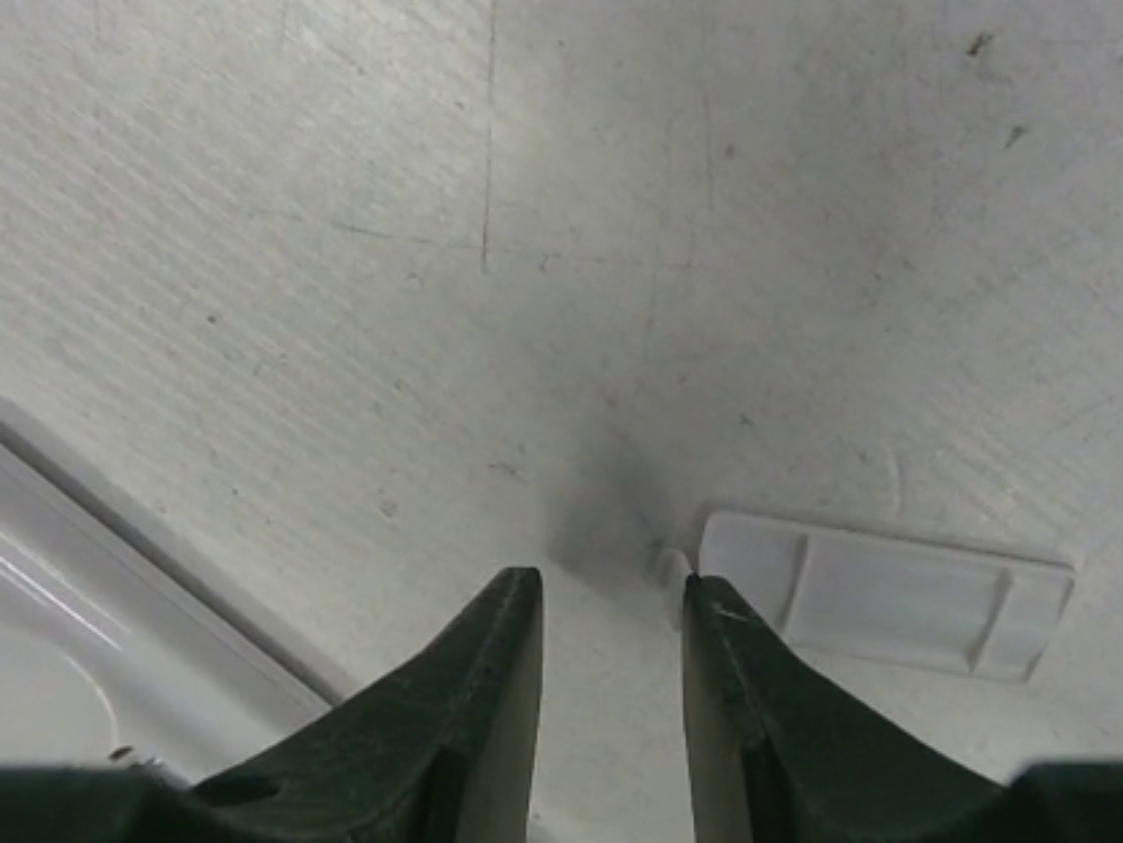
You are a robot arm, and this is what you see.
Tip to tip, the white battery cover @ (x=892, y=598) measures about 56 millimeters.
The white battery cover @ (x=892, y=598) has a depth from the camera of 161 millimeters.
